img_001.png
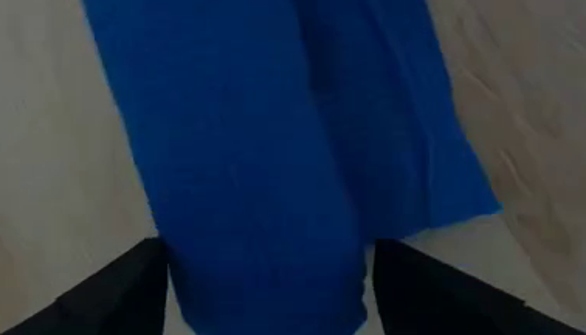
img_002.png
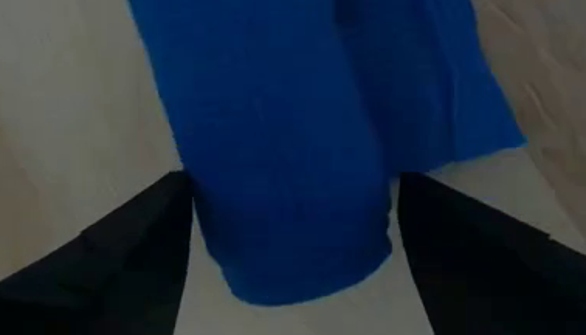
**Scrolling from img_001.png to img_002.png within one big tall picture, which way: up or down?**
down

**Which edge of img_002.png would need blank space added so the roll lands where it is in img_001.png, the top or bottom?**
top

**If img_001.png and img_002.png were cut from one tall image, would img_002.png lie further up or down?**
down

